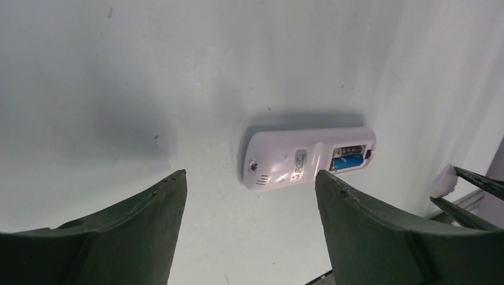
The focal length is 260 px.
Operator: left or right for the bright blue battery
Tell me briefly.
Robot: Easy: right.
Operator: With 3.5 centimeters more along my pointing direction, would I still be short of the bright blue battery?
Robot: Yes
